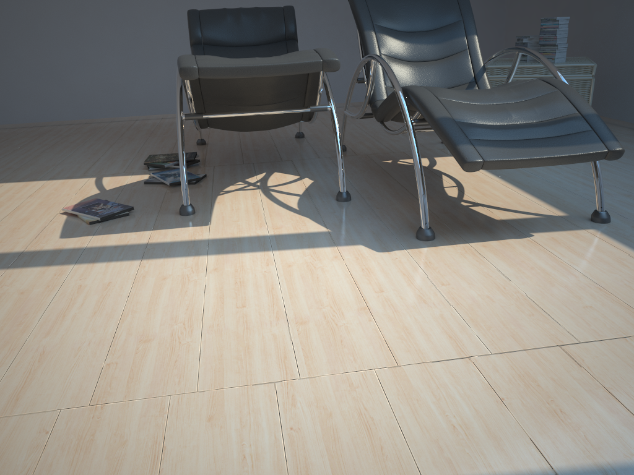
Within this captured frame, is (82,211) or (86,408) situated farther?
(82,211)

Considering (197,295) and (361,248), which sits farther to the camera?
(361,248)

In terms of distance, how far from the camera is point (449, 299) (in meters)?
1.70

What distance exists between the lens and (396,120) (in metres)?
2.92

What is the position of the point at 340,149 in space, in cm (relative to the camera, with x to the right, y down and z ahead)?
(12, -43, 271)

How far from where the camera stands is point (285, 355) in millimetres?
1452

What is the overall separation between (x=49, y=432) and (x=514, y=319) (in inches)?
48.3

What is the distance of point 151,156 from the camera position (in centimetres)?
358

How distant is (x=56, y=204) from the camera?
9.38ft

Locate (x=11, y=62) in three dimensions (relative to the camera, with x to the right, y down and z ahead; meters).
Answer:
(-2.89, -1.65, 5.19)

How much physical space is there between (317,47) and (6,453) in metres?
5.07

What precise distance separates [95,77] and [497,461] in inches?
210

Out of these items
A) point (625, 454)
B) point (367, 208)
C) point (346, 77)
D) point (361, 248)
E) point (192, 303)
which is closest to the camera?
point (625, 454)

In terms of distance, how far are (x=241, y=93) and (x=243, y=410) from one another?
6.38ft

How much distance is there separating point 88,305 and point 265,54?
239 cm

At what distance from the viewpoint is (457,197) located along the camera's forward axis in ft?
8.79

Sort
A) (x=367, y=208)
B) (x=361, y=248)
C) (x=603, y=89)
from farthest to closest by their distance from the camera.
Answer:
(x=603, y=89) → (x=367, y=208) → (x=361, y=248)

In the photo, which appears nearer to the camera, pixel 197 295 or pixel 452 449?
pixel 452 449

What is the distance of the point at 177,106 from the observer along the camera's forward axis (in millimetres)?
2712

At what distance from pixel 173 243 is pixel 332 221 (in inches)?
27.1

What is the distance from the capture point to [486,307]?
64.8 inches

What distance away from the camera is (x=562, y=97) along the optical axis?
226 centimetres

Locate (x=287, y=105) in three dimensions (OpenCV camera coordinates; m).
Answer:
(-0.16, -0.73, 3.02)
